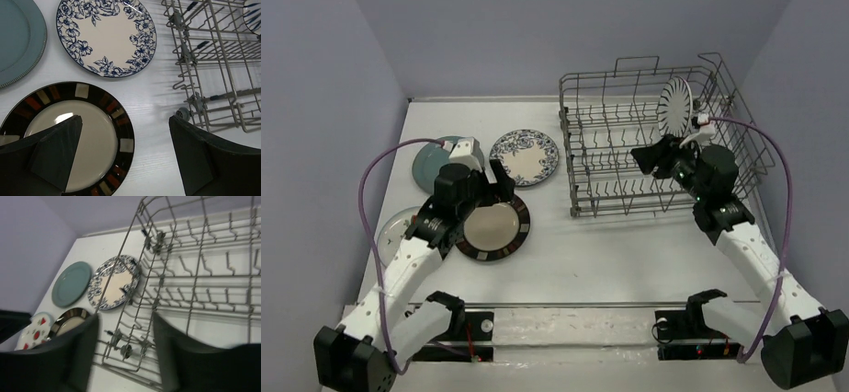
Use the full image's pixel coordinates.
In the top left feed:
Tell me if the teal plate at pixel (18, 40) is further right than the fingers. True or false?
False

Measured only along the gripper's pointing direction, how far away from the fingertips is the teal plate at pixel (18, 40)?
17.8 cm

